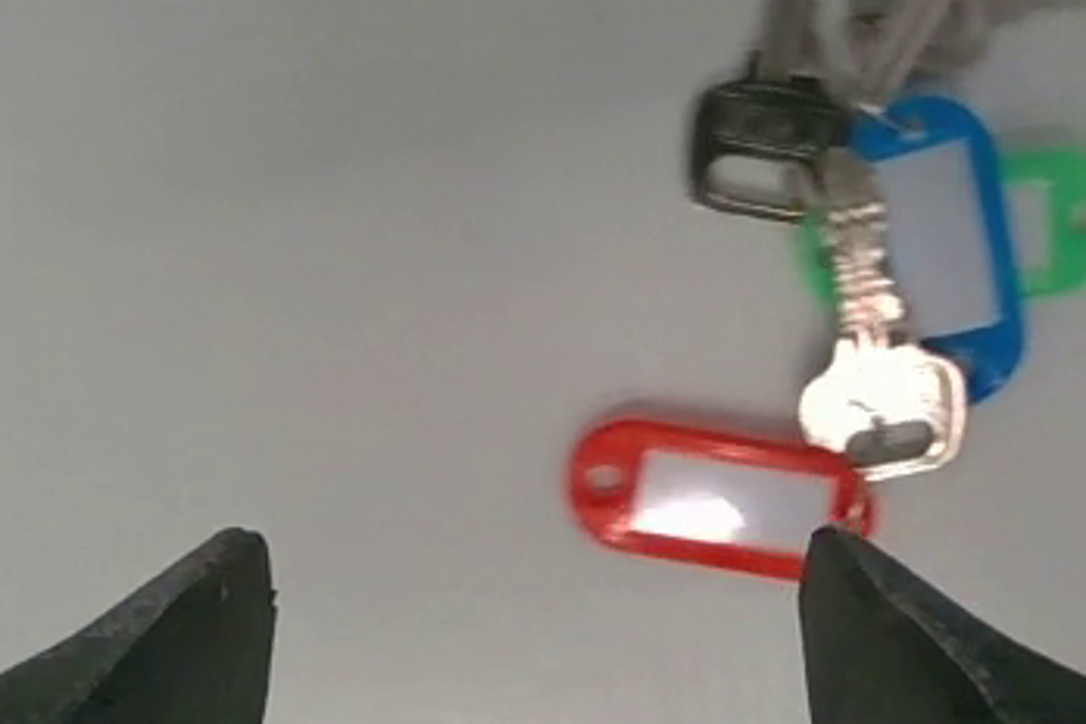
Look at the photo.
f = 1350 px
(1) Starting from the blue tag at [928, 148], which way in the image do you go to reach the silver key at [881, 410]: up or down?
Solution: Down
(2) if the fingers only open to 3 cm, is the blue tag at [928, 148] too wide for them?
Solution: No
